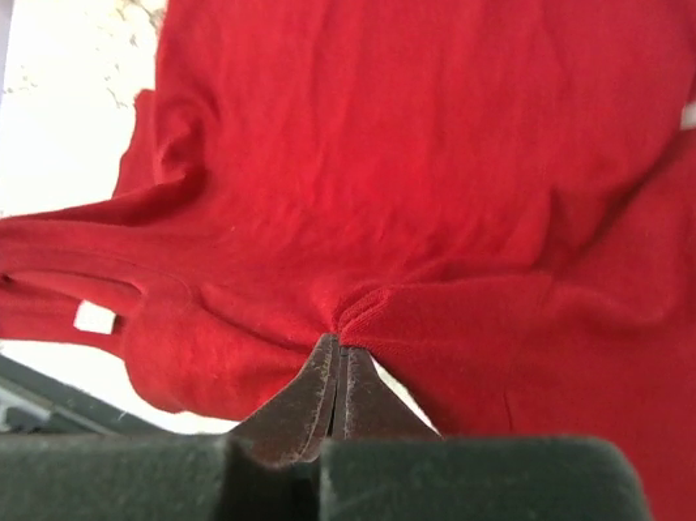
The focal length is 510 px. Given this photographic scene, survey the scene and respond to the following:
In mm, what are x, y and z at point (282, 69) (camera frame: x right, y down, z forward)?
(-50, -147, 400)

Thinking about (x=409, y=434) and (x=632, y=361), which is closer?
(x=409, y=434)

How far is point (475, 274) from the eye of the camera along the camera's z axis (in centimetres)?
27.4

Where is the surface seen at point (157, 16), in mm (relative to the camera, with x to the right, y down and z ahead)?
(-187, -240, 514)

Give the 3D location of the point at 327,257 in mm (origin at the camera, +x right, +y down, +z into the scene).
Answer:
(-13, -2, 334)

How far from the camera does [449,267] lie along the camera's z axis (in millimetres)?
285

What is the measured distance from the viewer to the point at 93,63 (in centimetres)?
58.1

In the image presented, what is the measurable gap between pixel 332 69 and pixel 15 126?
1.755 ft

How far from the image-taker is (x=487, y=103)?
29.7 centimetres

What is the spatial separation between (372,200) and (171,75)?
254mm

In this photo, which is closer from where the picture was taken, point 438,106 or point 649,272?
point 649,272

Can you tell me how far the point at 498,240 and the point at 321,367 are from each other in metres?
0.193

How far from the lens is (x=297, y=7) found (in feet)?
1.307

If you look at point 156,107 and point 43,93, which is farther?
point 43,93

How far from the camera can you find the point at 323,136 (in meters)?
0.368

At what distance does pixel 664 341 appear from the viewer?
228 millimetres

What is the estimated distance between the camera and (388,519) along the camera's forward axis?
30 millimetres

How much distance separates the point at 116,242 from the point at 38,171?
1.374 ft

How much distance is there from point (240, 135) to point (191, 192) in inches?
2.41

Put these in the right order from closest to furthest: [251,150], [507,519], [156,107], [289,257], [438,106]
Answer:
[507,519]
[438,106]
[289,257]
[251,150]
[156,107]

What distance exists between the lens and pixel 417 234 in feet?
1.022

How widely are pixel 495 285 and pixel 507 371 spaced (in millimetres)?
42

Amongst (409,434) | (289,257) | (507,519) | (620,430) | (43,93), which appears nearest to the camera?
(507,519)
